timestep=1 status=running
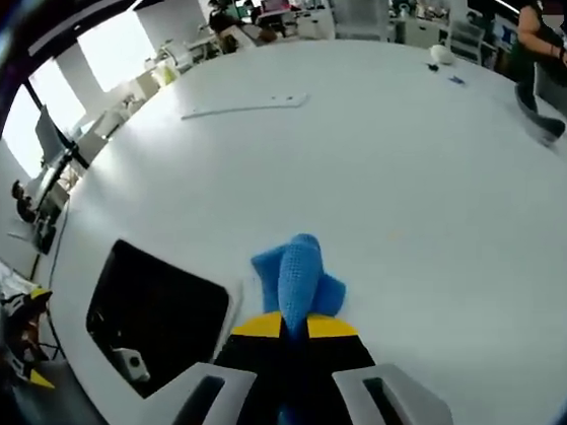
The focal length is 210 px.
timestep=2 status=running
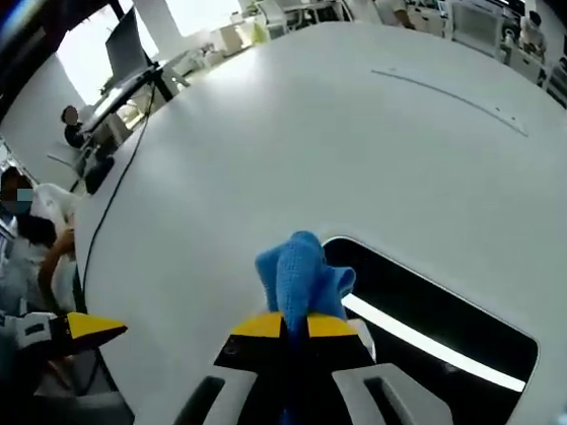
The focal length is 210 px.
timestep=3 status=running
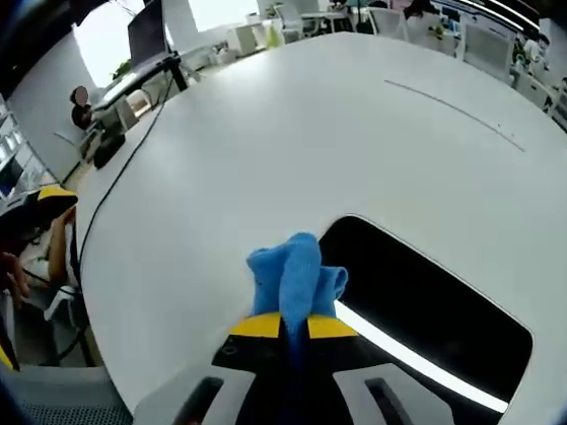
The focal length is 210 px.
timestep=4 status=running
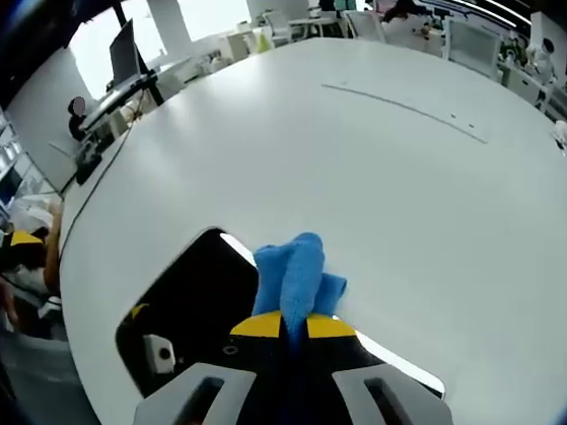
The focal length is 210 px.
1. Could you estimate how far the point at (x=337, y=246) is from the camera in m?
0.155
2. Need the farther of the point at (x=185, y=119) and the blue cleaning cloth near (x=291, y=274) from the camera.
point at (x=185, y=119)
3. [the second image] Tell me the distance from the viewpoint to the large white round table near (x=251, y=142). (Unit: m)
0.245
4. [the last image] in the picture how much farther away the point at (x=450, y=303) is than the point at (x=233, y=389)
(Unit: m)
0.060
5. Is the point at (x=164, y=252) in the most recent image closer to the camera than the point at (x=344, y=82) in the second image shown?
yes
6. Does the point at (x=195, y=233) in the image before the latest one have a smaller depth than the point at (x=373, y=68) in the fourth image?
yes
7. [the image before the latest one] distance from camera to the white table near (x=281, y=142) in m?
0.237
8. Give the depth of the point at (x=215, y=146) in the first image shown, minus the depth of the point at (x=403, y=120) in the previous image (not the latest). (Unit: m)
0.084
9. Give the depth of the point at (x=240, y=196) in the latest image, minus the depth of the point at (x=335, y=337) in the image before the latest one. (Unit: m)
0.130
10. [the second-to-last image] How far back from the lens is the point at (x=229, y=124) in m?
0.287
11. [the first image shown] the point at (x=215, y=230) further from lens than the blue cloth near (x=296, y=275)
yes
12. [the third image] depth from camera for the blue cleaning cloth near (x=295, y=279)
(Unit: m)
0.109
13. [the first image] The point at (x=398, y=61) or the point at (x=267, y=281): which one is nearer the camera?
point at (x=267, y=281)
